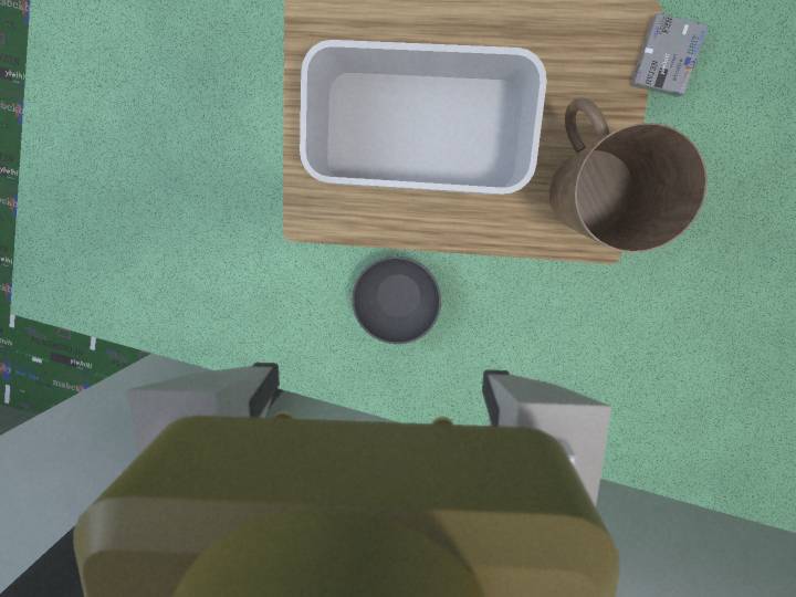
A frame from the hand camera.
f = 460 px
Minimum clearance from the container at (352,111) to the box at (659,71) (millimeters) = 101
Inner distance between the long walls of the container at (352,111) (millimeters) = 107
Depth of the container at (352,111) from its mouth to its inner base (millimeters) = 83
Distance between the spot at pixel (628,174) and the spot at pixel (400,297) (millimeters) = 269
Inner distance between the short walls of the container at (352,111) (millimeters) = 198
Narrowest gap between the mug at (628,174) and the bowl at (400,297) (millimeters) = 139
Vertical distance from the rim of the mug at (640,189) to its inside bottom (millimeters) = 118
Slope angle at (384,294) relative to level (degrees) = 0
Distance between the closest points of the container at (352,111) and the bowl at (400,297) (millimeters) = 70
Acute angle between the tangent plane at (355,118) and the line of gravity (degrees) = 90
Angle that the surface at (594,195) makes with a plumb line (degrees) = 90
